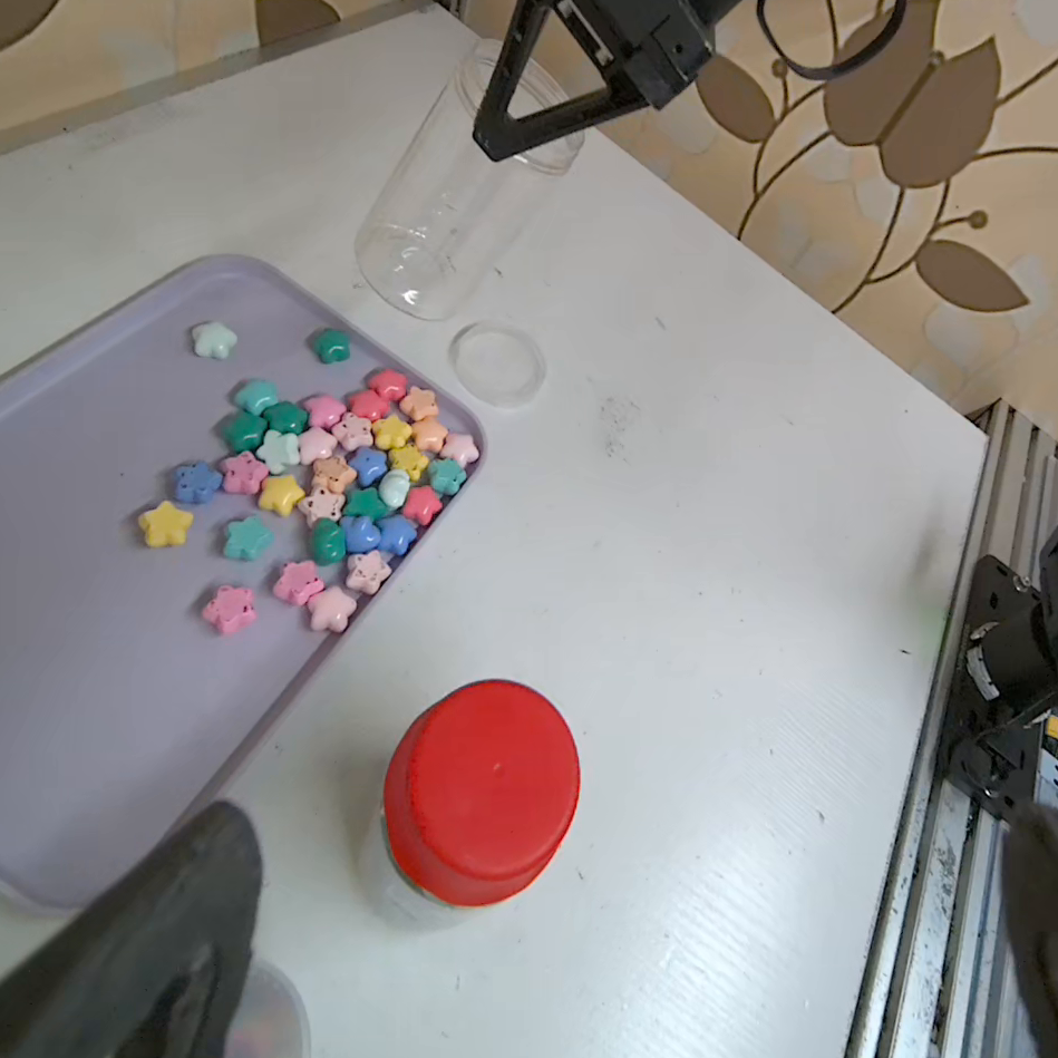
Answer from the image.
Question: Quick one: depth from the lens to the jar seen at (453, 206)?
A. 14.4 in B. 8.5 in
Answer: A

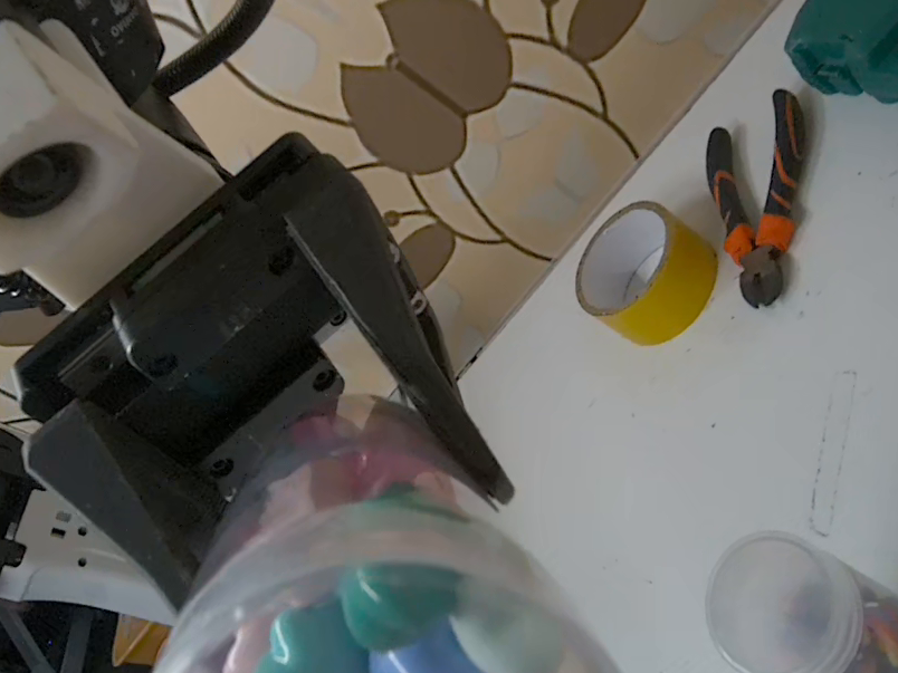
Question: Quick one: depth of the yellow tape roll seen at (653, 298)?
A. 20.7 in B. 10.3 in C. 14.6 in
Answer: A

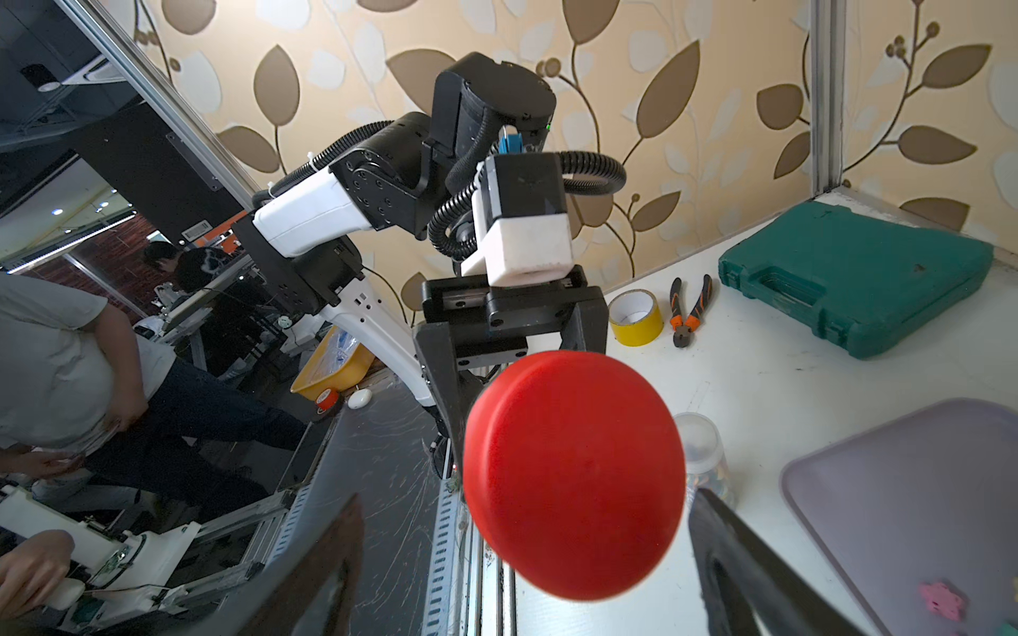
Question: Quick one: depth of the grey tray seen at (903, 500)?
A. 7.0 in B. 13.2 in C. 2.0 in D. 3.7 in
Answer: B

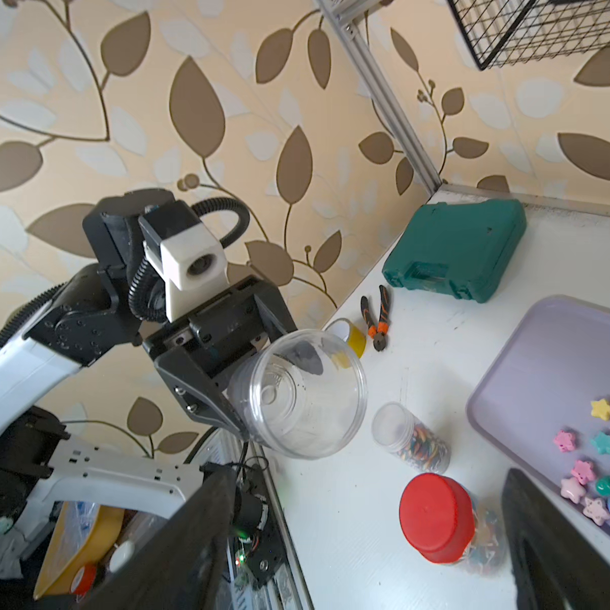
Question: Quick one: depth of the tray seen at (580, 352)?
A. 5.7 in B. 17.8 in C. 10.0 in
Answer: B

